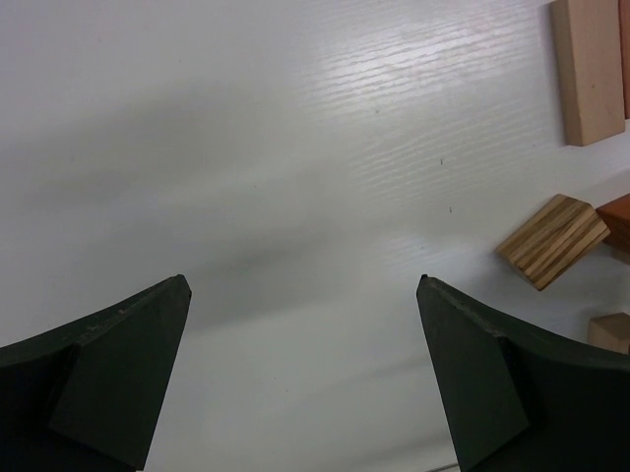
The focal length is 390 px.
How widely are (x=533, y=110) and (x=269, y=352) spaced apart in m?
0.249

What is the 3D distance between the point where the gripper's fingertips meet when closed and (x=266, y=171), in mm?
118

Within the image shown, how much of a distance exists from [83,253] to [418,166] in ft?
0.752

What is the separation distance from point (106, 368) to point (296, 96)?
187 mm

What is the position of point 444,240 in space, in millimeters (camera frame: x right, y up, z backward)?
(89, -3, -274)

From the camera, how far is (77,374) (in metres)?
0.081

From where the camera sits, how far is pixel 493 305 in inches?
11.62

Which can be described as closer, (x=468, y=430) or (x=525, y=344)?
(x=525, y=344)

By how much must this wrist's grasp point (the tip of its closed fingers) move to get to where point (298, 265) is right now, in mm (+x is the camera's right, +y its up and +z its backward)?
(-7, -2, -121)

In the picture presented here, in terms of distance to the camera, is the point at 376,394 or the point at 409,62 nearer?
the point at 409,62

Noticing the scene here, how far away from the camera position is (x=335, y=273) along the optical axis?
0.274m

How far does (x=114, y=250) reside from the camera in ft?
0.834

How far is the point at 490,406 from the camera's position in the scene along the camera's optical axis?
86 mm

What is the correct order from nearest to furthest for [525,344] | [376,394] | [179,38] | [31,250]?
[525,344] → [179,38] → [31,250] → [376,394]

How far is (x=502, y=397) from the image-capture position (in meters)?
0.081

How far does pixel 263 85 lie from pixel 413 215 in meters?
0.130

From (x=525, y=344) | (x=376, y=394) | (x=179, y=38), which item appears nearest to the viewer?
(x=525, y=344)

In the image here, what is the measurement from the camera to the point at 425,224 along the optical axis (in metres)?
0.268

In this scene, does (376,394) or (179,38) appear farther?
(376,394)

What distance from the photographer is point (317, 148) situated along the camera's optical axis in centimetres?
24.5

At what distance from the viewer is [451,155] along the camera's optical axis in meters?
0.254

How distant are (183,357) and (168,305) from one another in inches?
6.93

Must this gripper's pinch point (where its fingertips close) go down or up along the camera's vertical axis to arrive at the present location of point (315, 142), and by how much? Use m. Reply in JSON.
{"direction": "up", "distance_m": 0.078}

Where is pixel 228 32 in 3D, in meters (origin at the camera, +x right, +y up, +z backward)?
(-0.051, 0.117, -0.219)

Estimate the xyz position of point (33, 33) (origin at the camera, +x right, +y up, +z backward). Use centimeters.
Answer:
(-15.7, 11.2, -21.1)

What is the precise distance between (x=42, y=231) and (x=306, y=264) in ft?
0.566

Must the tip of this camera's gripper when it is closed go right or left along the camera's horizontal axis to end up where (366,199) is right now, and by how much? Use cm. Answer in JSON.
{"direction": "right", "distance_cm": 3.9}
